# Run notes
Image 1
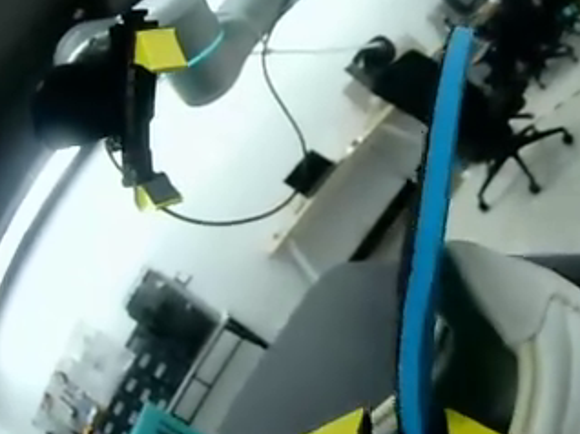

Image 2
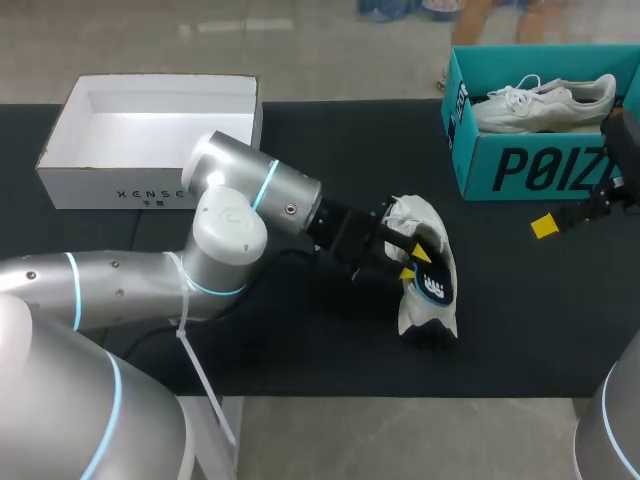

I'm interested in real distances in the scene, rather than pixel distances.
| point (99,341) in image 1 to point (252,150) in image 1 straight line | 6.1 feet. |
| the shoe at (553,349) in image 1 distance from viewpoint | 0.3 feet. |
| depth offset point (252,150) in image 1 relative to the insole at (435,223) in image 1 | 9.4 feet. |
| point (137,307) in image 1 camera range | 8.3 feet. |
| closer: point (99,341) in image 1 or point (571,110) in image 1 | Point (571,110) in image 1. |
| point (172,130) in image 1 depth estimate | 9.5 feet. |
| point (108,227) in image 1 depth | 9.0 feet. |
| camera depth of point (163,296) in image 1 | 8.3 feet. |
